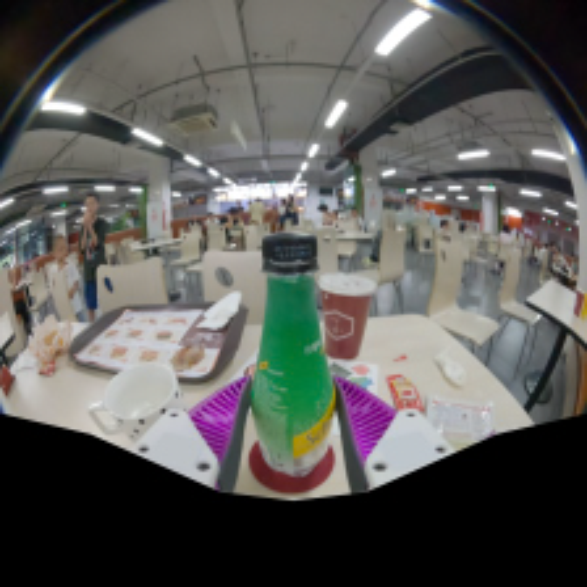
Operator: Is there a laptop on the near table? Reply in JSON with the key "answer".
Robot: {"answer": "no"}
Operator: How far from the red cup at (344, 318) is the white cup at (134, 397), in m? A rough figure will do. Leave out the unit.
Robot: 0.32
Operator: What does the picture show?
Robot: A gripper with purple fingers is around a green bottle on a table with cups and a tray, in a large cafeteria with many pale chairs and some people.
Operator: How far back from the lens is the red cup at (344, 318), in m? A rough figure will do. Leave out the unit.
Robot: 0.34
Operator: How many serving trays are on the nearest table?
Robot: One tray
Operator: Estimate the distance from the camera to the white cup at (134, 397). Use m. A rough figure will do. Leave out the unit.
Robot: 0.21
